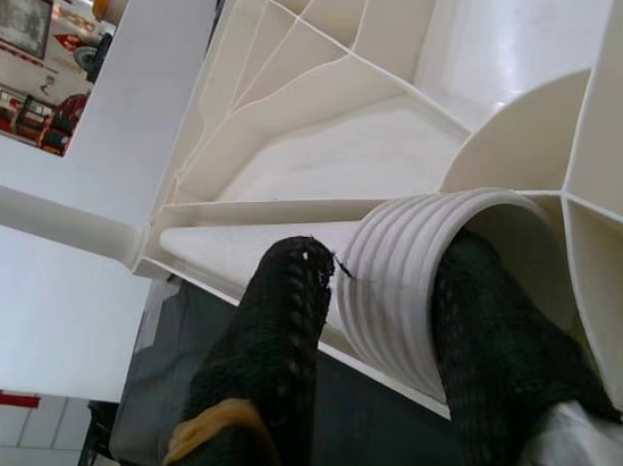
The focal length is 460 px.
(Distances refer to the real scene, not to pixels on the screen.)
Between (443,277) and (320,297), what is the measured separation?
2.1 cm

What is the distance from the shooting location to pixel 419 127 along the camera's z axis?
6.44 inches

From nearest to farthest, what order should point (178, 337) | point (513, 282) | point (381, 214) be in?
point (513, 282) < point (381, 214) < point (178, 337)

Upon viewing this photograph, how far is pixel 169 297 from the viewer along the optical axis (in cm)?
45.5

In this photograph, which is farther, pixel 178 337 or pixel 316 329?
pixel 178 337

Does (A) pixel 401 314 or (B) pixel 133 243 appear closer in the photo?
(A) pixel 401 314

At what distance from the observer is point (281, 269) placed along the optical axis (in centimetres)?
7.9

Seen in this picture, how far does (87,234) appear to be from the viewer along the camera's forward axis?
17.63 inches

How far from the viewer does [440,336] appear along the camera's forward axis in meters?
0.075

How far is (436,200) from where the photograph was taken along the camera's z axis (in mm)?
90

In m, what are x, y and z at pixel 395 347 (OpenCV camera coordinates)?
(0.016, 0.022, 0.087)

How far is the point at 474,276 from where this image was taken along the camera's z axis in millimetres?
73

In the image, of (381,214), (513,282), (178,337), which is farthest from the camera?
(178,337)

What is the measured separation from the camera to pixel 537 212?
0.299ft

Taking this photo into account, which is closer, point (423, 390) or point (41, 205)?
point (423, 390)

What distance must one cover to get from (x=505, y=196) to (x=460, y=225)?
1.3cm

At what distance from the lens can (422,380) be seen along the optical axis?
0.083m

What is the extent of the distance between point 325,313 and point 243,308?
1.5 cm

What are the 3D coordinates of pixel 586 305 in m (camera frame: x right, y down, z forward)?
(0.051, 0.013, 0.082)

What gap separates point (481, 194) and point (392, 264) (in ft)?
0.070

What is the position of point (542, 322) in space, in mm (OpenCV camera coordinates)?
(32, 13, 63)

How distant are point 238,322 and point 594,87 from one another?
0.078 m

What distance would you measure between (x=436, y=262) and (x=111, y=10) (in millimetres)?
1205
